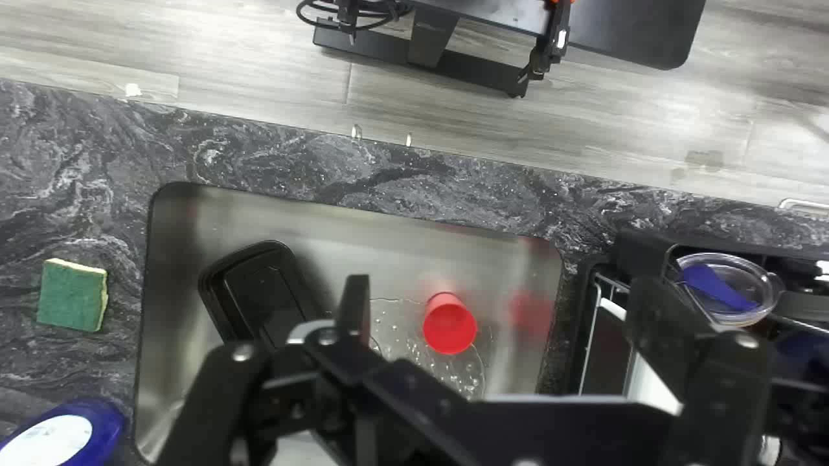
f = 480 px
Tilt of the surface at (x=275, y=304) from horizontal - 2 degrees
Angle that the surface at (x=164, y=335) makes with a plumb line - 2 degrees
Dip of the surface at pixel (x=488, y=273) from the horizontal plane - 3 degrees
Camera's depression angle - 79 degrees
